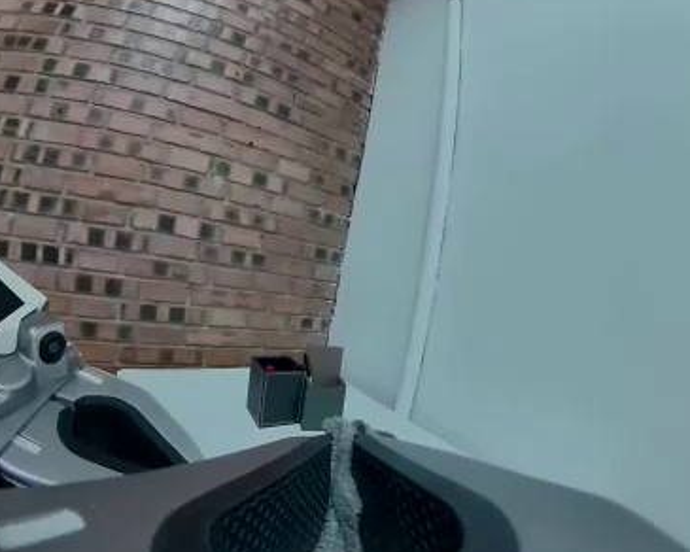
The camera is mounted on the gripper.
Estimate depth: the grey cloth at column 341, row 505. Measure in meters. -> approx. 0.087 m
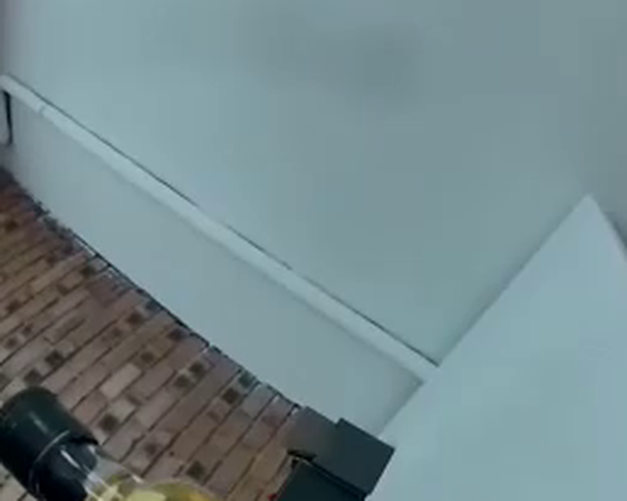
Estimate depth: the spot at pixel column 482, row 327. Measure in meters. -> approx. 0.476 m
